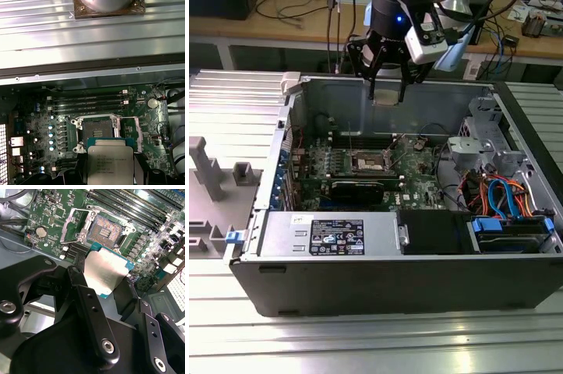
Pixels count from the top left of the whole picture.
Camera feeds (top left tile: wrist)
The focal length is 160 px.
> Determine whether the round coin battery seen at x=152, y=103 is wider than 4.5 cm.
No
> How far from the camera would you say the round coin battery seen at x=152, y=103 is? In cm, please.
About 32 cm from the camera.
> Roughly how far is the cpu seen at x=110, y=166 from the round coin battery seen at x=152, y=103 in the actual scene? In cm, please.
roughly 20 cm
